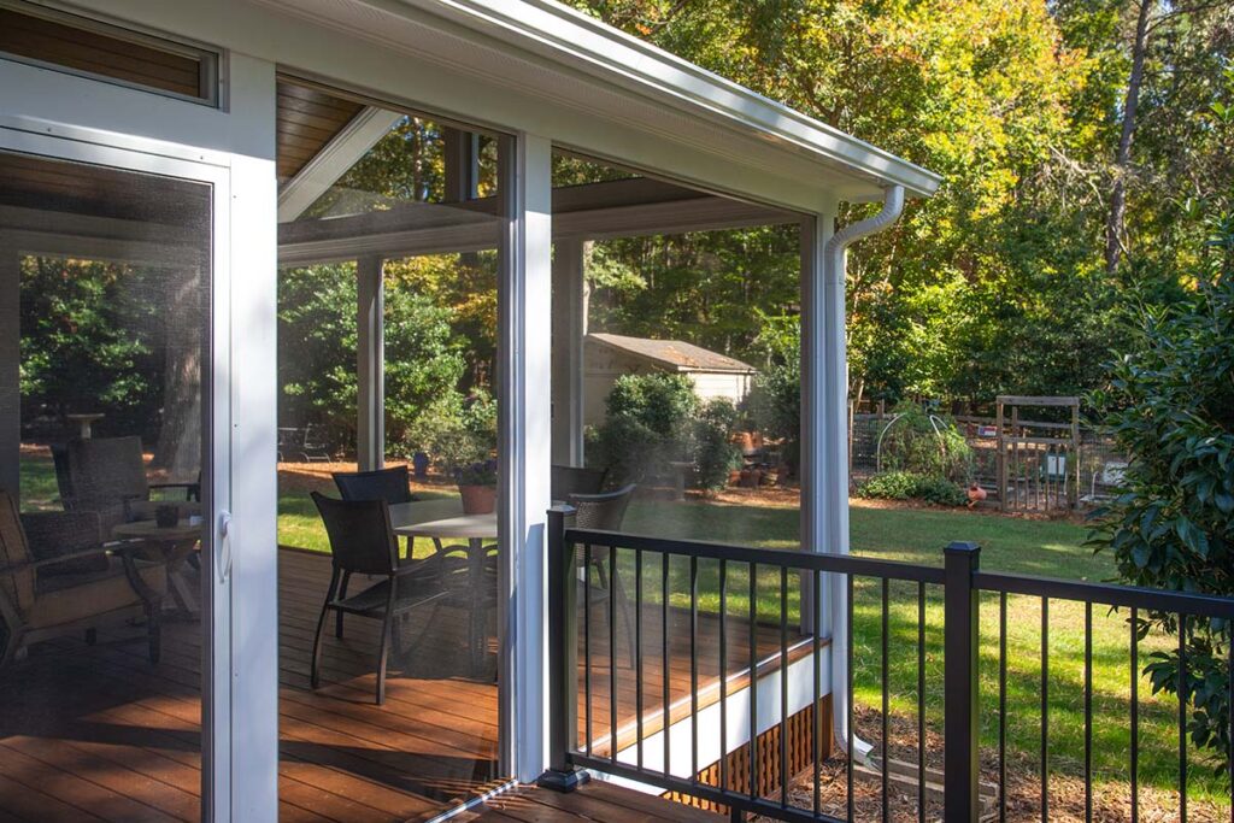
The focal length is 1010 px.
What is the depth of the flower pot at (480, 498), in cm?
315.5
